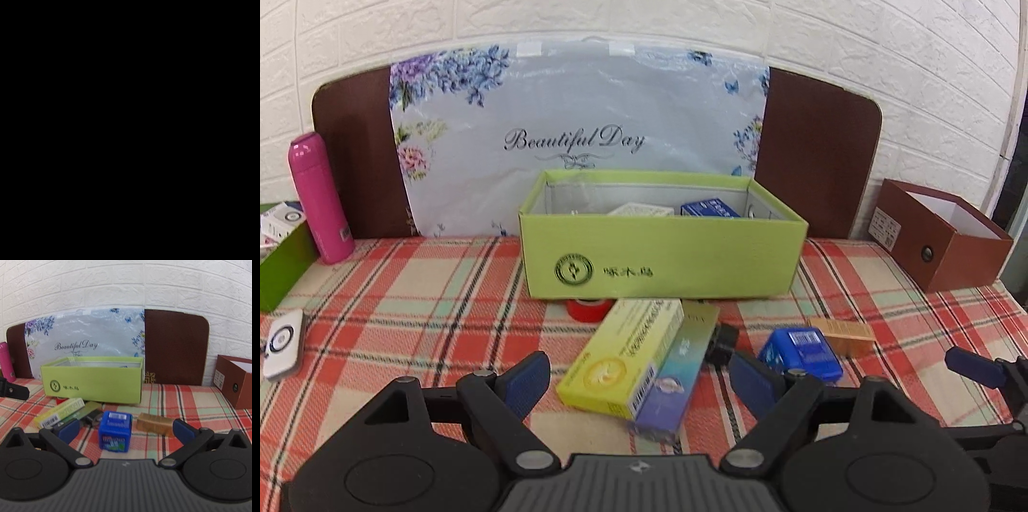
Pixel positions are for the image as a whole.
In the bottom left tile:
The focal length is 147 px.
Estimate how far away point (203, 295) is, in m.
0.367
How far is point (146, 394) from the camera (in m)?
0.413
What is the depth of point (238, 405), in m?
0.307
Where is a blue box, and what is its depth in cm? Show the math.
Location: (114, 431)
Edges: (98, 430), (131, 433)
Apparent span = √((131 − 98)² + (433 − 430)²) = 33 px
True span ≈ 5.3 cm
Depth = focal length × true span ÷ apparent span = 147 × 5.3 ÷ 33 = 23.6 cm
